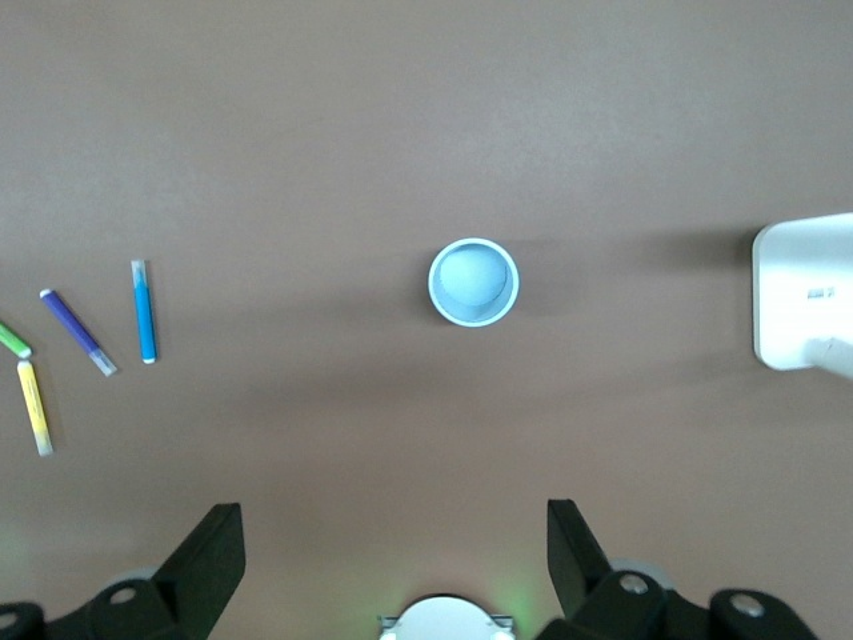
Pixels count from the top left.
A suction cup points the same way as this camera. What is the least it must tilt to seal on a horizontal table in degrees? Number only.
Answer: 14
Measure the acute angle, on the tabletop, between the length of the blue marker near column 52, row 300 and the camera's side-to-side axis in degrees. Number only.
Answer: 55
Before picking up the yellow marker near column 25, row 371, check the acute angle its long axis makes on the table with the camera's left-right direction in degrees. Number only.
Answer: 88
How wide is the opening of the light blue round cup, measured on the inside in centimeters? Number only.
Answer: 8.2
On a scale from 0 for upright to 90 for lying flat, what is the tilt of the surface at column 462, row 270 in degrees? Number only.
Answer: 86
